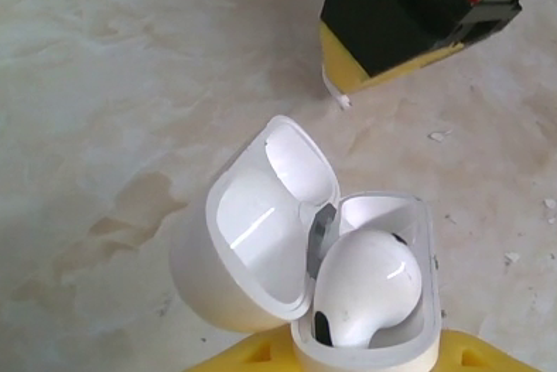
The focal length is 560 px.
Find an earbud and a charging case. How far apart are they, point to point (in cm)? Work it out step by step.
Earbud: pixel (369, 276), depth ≈ 7.6 cm
Charging case: pixel (241, 235), depth ≈ 7.9 cm
Gap in the image plane ≈ 1.9 cm
Depth gap = 7.9 - 7.6 = 0.3 cm
Total distance = sqrt(gap in the image plane^2 + depth gap^2) = sqrt(1.9^2 + 0.3^2) = 1.9 cm
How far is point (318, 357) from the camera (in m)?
0.072
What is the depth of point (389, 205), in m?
0.115
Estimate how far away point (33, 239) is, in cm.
21.7
